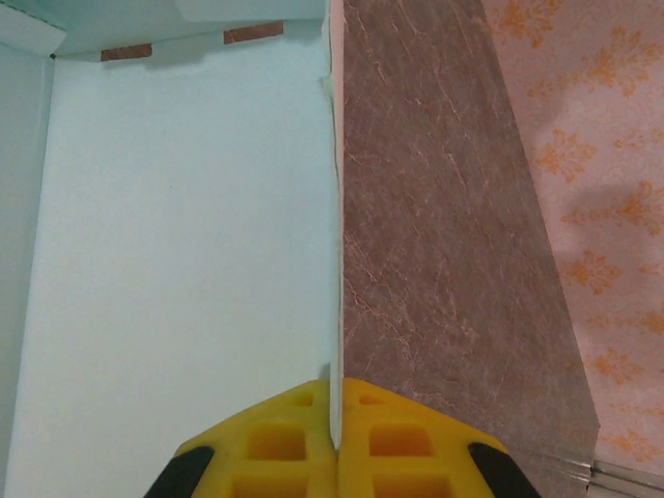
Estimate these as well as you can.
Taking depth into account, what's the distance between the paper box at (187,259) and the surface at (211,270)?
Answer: about 0.9 cm
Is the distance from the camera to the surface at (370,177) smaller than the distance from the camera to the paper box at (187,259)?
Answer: no
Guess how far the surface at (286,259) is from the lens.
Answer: about 12.8 cm
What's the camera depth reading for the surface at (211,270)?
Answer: about 13.1 cm
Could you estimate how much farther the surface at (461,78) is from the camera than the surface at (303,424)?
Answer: about 27.3 cm
